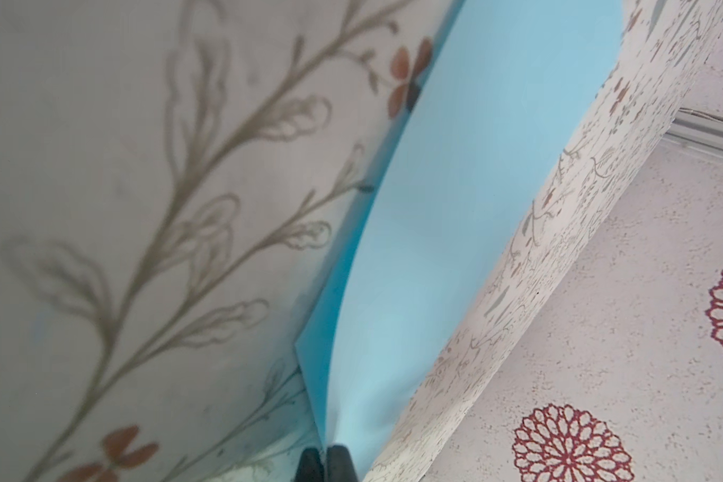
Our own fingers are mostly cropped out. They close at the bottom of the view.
Relative move from jaws to the blue paper at 525,59?
a. left: 5 cm, up: 9 cm, forward: 3 cm
b. right: 5 cm, up: 9 cm, forward: 3 cm
c. right: 5 cm, down: 9 cm, forward: 3 cm
d. left: 5 cm, down: 9 cm, forward: 3 cm

b

